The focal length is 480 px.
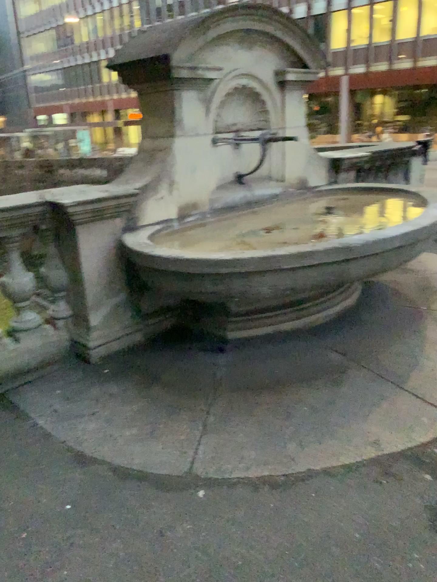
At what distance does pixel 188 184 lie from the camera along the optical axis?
11.5 feet

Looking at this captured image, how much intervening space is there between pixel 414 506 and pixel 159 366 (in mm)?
1683

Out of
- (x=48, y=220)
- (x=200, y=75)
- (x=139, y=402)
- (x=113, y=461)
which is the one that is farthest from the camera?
(x=200, y=75)

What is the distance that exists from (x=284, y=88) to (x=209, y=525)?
3468mm

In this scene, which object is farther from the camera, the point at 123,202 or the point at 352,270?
the point at 123,202

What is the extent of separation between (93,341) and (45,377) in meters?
0.36

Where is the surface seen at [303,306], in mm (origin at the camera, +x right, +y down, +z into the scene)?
(617, 162, 3510)

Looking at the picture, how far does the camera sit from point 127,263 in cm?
325

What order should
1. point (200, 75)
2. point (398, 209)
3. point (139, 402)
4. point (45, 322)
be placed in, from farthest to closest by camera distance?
point (398, 209), point (200, 75), point (45, 322), point (139, 402)

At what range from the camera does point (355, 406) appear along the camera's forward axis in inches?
99.9

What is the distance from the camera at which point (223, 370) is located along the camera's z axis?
2973 millimetres

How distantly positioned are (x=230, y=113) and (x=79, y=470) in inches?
109

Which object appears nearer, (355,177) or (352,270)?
(352,270)

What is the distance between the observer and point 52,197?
9.32 feet

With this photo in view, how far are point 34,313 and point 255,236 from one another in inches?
73.8

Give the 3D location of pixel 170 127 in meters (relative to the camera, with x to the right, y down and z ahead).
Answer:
(-0.33, -1.10, 3.40)

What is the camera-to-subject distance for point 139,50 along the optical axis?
331 cm

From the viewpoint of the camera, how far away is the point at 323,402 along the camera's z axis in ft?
8.49

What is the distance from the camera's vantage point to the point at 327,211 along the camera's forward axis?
15.2ft

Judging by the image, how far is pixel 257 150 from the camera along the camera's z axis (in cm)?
411

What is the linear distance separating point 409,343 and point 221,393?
138 centimetres

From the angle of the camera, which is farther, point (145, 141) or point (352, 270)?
point (145, 141)

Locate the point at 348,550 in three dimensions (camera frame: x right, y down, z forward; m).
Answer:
(0.46, 0.94, 1.71)
